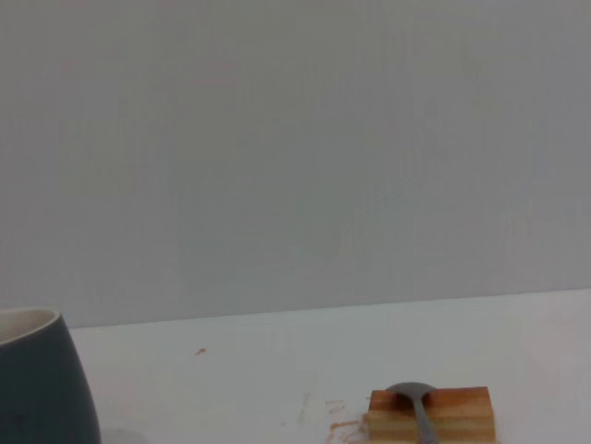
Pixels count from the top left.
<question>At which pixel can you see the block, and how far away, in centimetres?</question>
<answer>x=430, y=413, 28.4 cm</answer>
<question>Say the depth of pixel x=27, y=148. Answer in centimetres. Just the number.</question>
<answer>52.2</answer>
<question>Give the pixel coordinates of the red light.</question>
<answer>Not in frame.</answer>
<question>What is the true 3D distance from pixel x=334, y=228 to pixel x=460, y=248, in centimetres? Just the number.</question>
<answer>11.0</answer>
